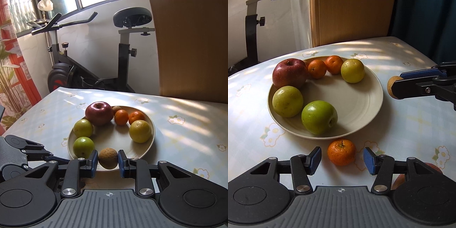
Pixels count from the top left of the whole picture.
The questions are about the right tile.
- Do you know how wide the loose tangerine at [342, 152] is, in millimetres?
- 35 millimetres
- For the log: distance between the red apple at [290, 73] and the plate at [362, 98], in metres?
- 0.129 metres
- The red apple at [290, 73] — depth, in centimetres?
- 18.3 centimetres
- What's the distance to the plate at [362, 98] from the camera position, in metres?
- 0.229 metres
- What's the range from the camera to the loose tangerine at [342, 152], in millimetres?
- 151 millimetres
